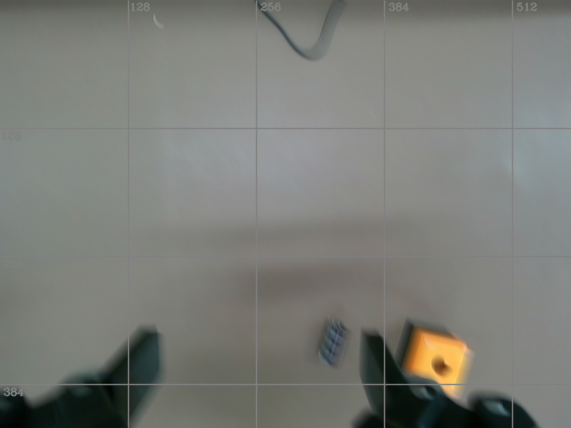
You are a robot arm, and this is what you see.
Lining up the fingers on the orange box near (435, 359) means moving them 235 millimetres right and 194 millimetres down.
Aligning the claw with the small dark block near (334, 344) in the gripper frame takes 87 millimetres right and 184 millimetres down.
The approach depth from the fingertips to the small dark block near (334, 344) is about 357 millimetres.
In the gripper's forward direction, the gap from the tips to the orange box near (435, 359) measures 326 millimetres.
